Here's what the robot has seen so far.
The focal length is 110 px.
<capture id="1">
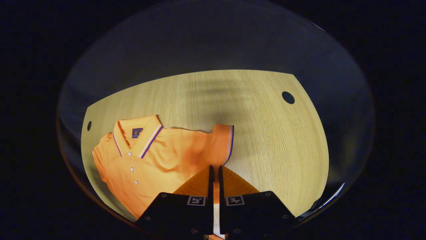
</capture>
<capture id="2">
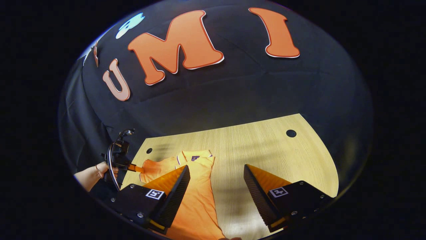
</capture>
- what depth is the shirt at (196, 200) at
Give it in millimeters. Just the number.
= 284
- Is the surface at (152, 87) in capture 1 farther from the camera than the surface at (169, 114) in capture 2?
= No
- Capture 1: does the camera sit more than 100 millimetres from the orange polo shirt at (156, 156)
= Yes
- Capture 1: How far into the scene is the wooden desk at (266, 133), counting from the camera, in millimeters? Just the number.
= 239
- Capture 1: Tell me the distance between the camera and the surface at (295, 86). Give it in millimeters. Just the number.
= 314
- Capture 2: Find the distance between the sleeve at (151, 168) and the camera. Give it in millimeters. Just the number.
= 445
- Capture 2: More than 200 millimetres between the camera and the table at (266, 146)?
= Yes
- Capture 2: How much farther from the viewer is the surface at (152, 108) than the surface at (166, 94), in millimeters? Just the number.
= 72
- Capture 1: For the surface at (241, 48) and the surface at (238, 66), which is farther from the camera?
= surface at (238, 66)
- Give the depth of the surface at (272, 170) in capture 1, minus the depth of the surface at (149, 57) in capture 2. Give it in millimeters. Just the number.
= -92
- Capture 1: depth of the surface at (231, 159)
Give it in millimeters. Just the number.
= 215
